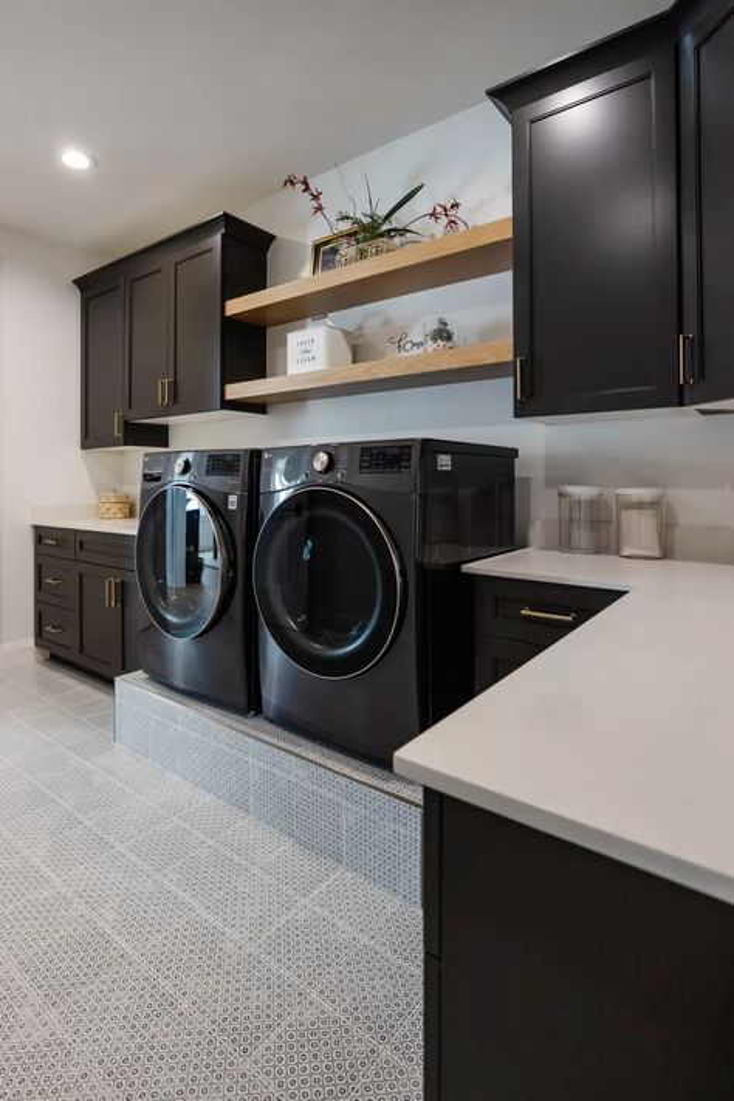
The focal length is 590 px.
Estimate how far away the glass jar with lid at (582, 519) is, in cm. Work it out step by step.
Edge pixels: (580, 486), (574, 552)
Physical size ≈ 23.8 cm
Size in the image = √((580 − 574)² + (552 − 486)²) = 66 px
Distance = focal length × physical size ÷ size in the image = 590 × 23.8 ÷ 66 = 212.8 cm
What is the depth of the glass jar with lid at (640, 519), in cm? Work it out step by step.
Edge pixels: (640, 487), (640, 559)
Physical size ≈ 23.7 cm
Size in the image = 559 − 487 = 72 px
Distance = focal length × physical size ÷ size in the image = 590 × 23.7 ÷ 72 = 194.2 cm
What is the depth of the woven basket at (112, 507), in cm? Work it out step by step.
Edge pixels: (97, 505), (133, 505)
Physical size ≈ 23.9 cm
Size in the image = 133 − 97 = 36 px
Distance = focal length × physical size ÷ size in the image = 590 × 23.9 ÷ 36 = 391.7 cm
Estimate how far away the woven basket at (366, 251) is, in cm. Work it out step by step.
Edge pixels: (336, 258), (396, 242)
Physical size ≈ 25.9 cm
Size in the image = √((396 − 336)² + (258 − 242)²) = 62 px
Distance = focal length × physical size ÷ size in the image = 590 × 25.9 ÷ 62 = 246.5 cm
